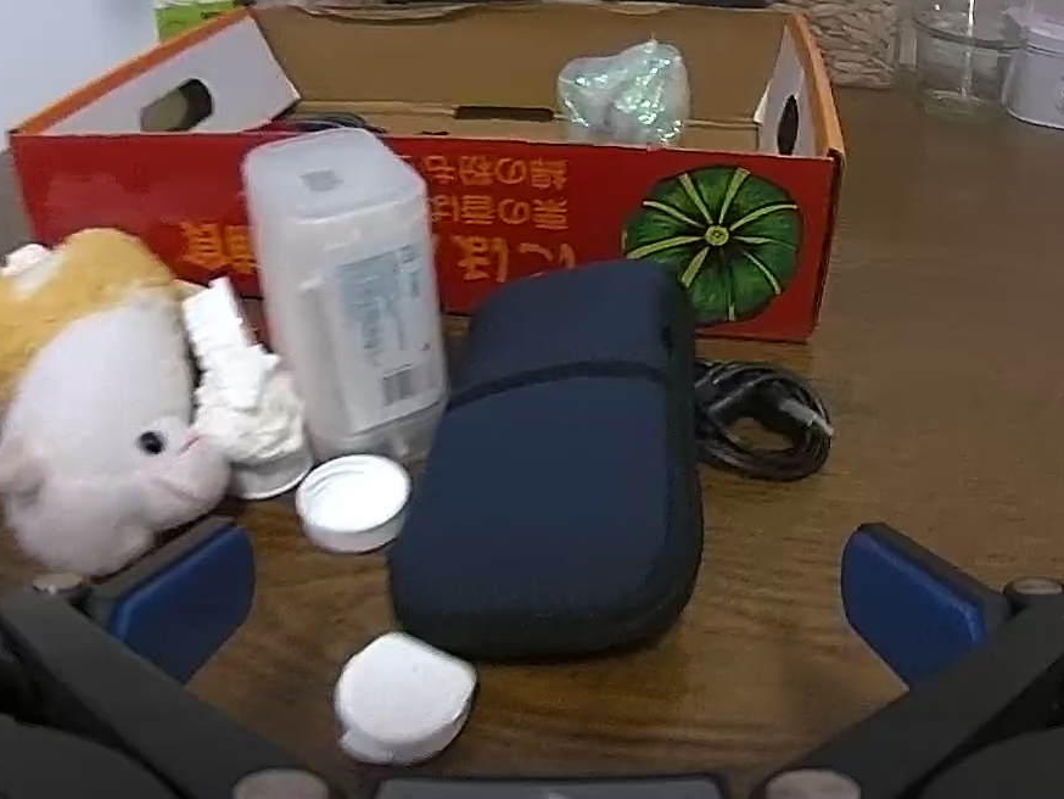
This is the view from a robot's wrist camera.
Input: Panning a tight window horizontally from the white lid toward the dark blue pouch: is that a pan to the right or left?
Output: right
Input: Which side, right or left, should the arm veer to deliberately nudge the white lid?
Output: left
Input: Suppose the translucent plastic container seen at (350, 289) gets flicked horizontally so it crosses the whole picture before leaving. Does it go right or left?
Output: right
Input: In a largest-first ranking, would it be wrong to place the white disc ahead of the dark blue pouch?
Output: yes
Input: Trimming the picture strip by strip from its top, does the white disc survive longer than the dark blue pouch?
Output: yes
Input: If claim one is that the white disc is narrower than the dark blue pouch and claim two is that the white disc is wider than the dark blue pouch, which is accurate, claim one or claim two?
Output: claim one
